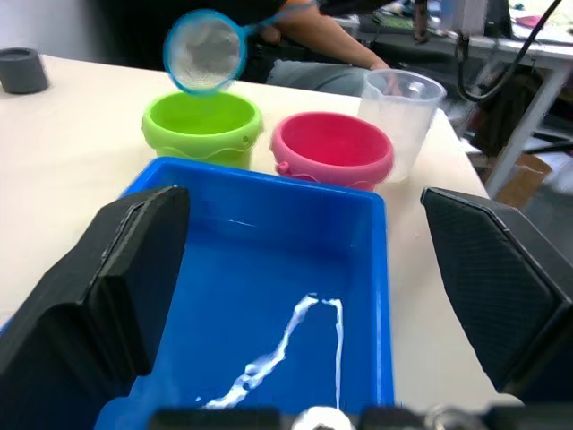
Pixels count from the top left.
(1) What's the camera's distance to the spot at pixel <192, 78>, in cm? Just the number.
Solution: 33.4
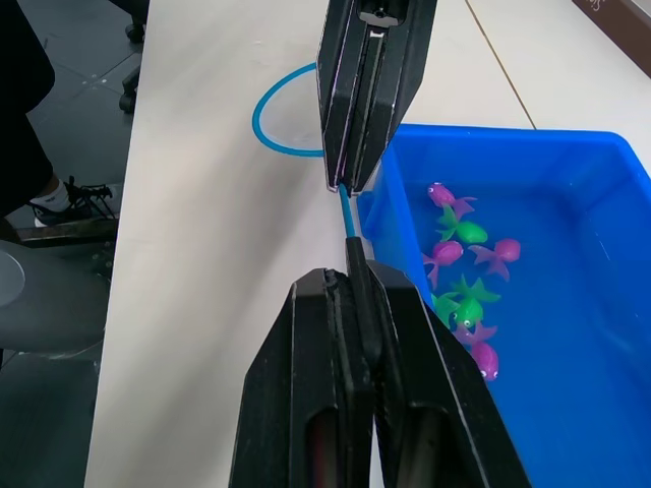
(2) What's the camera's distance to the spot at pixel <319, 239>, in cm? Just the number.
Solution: 28.9
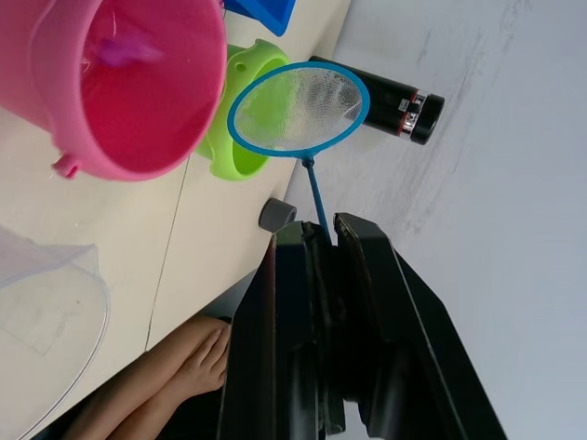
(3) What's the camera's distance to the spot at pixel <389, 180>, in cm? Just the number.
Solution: 74.1
